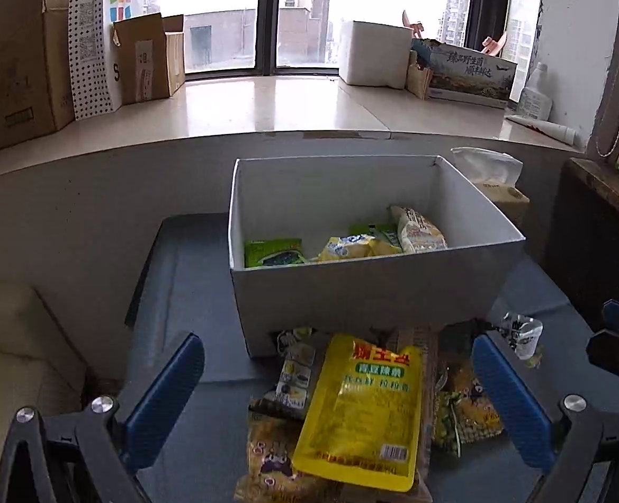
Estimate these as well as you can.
### From where this photo was taken, how far away is the spot at (355, 315), in centimeters? Round it. Number only.
30

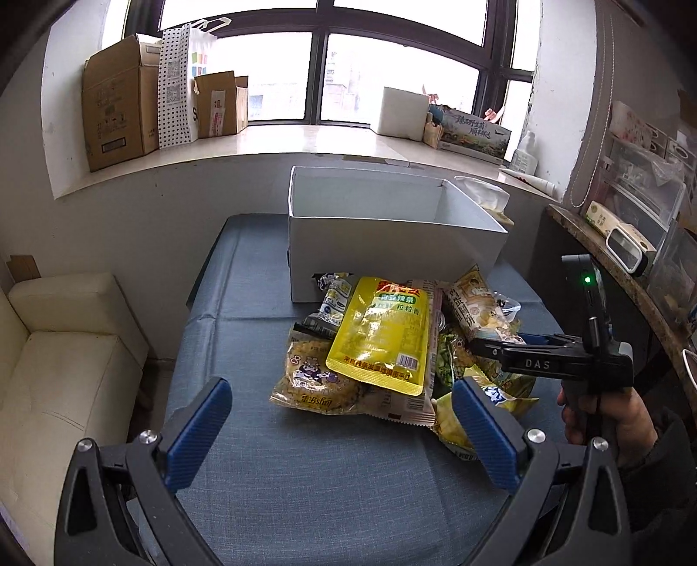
### From where this photo was taken, how far away is the spot at (252, 279), in centimeters? Round it. Number only.
37

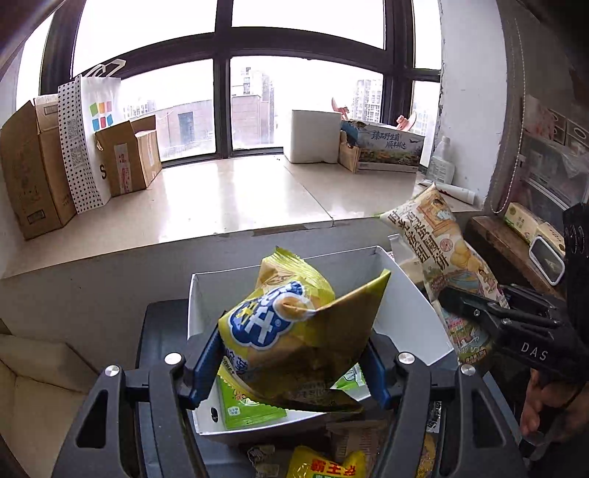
### From where this photo was taken, how far away is the spot at (303, 323), in centimeters? Round it. Number only.
8

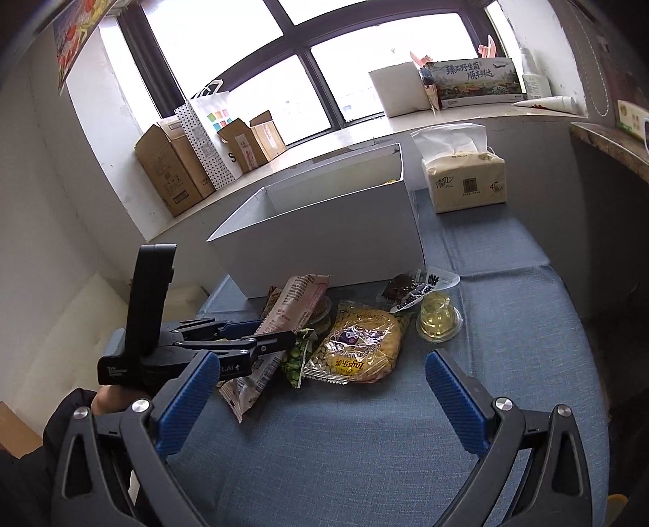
### From where this photo was taken, how far away is the spot at (309, 141), in centimeters? Round it. Number only.
90

